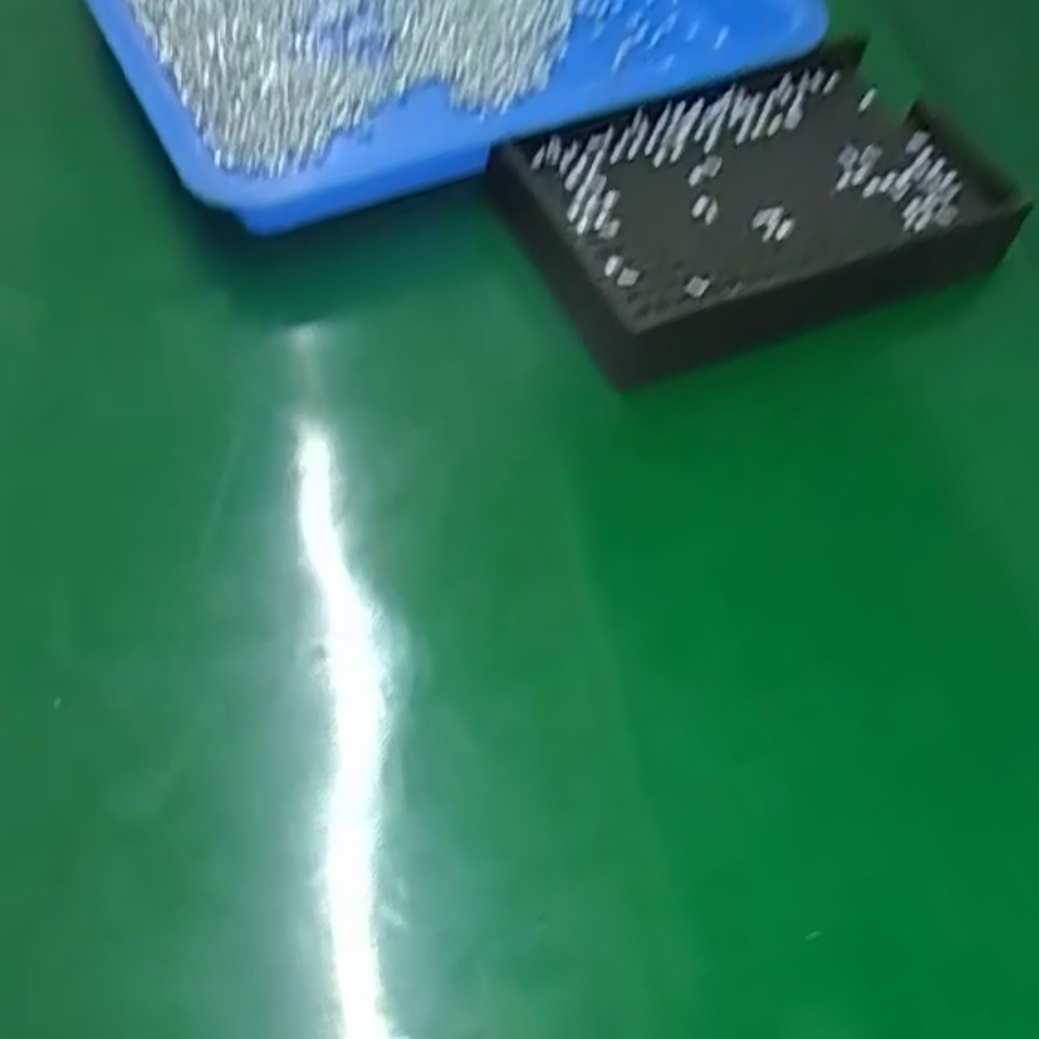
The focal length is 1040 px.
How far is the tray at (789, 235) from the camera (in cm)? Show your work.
Edges: (541, 274), (963, 136)
Actual size ≈ 13.5 cm
Size in pixels = √((963 - 541)² + (274 - 136)²) = 444 px
Depth = focal length · actual size / size in pixels = 1040 · 13.5 / 444 = 31.6 cm
